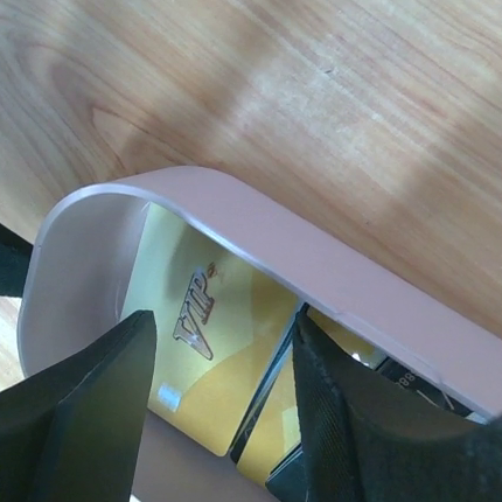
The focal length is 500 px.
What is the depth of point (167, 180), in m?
0.138
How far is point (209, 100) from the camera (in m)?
0.154
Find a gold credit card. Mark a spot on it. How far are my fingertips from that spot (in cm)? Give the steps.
Where the fingertips would meet: at (219, 322), depth ≈ 14.9 cm
Gold credit card: at (221, 306), depth ≈ 15.7 cm
Forward = object depth - fingertip depth = 15.7 - 14.9 = 0.8 cm
Right of the fingertips ≈ 0.0 cm
Down from the fingertips ≈ -0.4 cm
Total distance = sqrt(forward^2 + right^2 + down^2) = sqrt(0.8^2 + 0.0^2 + (-0.4)^2) = 0.9 cm
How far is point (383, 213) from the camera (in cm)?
14.1
